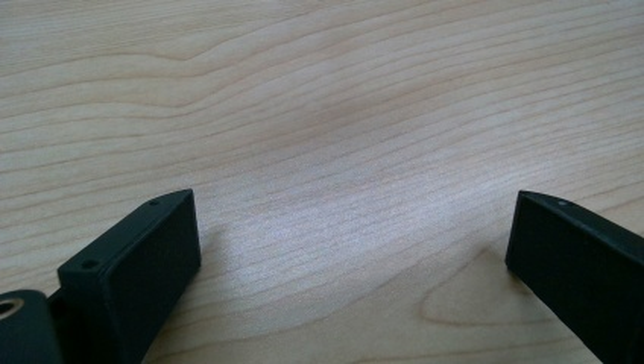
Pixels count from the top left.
Q: How far back from the lens is the surface at <179, 272>? [cm] Answer in JSON.
A: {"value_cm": 7.7}
Q: is the surface at <385, 210> behind the surface at <128, 23> depth-wise
Answer in JSON.
A: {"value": false}
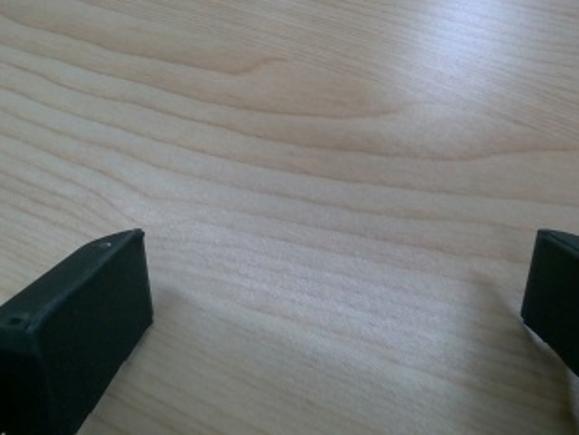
Q: How far back from the lens is the surface at <370, 260>? [cm] Answer in JSON.
A: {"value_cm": 10.4}
Q: is the surface at <78, 33> behind the surface at <480, 196> depth-wise
Answer in JSON.
A: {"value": true}
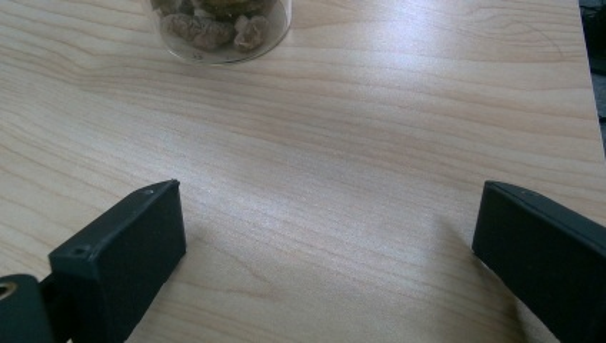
Q: How far back from the lens is the surface at <368, 23>? [cm] Answer in JSON.
A: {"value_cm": 14.9}
Q: is the surface at <526, 327> behind the surface at <415, 96> depth-wise
Answer in JSON.
A: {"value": false}
